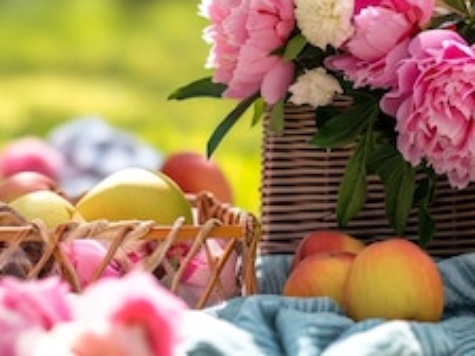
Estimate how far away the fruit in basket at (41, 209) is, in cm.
315.0
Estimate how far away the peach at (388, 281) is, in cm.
283.4
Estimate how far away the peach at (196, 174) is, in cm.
386.7
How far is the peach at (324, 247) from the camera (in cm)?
314.6
